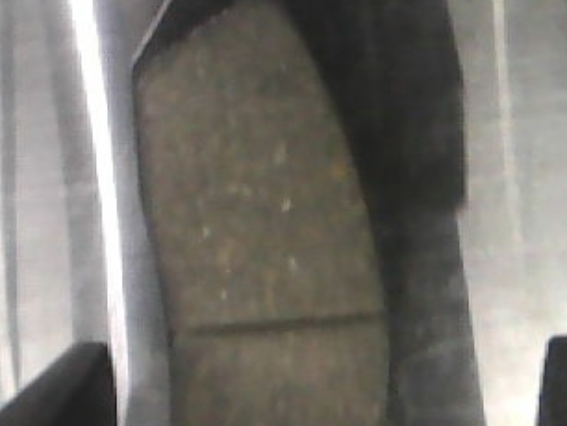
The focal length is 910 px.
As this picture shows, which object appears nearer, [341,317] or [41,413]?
[41,413]

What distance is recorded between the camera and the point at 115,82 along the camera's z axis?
0.476ft

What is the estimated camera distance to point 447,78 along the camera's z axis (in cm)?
14.6

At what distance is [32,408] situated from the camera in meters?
0.099

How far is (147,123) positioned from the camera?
0.463 ft

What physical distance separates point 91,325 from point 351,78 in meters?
0.059

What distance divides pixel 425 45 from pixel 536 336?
0.053m

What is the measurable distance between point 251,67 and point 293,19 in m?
0.010

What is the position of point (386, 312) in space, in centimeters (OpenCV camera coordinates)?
(1.7, 1.6, 15.0)

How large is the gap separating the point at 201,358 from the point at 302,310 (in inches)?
0.72

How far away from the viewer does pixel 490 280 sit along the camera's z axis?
15.4 cm

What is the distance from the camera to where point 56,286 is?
0.153m

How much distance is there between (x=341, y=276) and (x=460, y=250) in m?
0.023

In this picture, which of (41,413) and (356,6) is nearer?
(41,413)

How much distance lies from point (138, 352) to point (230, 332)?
0.019m

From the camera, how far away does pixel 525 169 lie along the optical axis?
0.149 metres

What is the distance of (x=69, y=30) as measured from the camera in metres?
0.144

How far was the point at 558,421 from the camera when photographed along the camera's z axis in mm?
110

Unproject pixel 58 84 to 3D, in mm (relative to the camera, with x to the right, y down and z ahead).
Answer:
(-35, -20, 146)

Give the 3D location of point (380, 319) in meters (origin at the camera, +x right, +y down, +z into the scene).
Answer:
(0.016, 0.017, 0.148)

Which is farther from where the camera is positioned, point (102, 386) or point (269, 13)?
point (269, 13)
